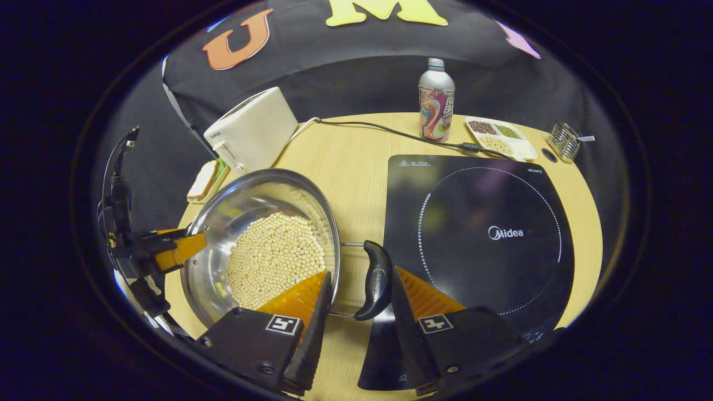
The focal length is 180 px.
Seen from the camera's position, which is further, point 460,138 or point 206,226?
point 460,138

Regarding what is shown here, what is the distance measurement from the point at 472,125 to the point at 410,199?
306 millimetres

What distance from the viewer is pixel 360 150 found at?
333mm

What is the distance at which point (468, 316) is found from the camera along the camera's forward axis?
55 mm

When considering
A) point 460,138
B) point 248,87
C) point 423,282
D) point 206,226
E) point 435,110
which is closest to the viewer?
point 423,282

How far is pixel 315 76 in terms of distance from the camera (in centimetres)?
38.8

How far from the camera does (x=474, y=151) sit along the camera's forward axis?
0.874 ft

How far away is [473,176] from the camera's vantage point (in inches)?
7.92

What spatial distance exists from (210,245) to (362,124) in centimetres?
43.1

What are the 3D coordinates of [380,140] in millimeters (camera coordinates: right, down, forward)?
(45, -148, 343)

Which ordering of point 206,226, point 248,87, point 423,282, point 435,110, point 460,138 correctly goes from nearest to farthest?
point 423,282, point 206,226, point 435,110, point 460,138, point 248,87

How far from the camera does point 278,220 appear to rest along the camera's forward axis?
225 mm

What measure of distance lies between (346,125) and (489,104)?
0.476m

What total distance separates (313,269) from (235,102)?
68.7cm

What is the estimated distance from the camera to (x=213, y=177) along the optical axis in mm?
350

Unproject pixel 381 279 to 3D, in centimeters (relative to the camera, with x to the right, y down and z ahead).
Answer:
(1.7, 6.2, 12.0)

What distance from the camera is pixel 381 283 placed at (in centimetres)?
11.8

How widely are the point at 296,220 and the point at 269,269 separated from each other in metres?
0.081

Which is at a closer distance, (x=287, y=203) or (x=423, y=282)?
(x=423, y=282)

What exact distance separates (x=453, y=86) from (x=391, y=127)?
187mm

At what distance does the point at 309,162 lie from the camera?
34.1cm

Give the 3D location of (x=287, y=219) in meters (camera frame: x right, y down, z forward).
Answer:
(-0.093, 0.023, 0.224)

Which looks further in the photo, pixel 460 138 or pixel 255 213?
pixel 460 138
